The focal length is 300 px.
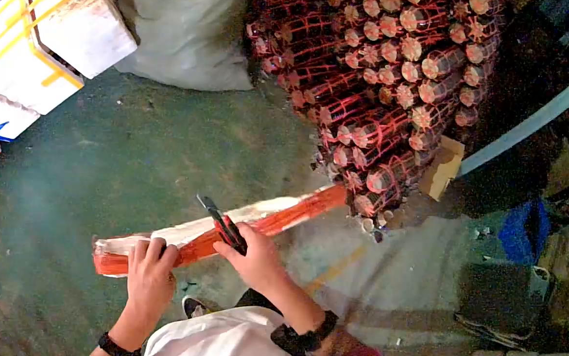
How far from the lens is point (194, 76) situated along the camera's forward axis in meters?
1.688

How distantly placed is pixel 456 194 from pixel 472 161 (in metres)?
0.267

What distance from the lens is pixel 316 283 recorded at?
5.454 ft

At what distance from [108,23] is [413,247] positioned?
217.1cm

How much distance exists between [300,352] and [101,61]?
1.459 meters

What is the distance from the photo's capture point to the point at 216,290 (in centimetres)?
148.9

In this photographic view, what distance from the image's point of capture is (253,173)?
1753 millimetres

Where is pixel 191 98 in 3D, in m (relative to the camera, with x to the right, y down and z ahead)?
(-0.591, -0.521, 1.829)

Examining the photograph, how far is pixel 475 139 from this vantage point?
187.6cm

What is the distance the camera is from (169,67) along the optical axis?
1573mm

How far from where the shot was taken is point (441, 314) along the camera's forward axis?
5.751 ft

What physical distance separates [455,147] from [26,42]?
101.37 inches

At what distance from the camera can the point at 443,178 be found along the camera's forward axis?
6.320ft

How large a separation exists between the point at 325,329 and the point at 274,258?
0.145m

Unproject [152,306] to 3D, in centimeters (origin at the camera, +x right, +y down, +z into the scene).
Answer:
(-19.0, 19.6, 38.8)

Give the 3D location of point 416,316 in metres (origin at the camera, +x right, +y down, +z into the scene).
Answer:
(0.935, 0.882, 1.712)

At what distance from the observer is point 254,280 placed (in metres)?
0.453

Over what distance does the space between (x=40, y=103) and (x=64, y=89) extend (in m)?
0.151
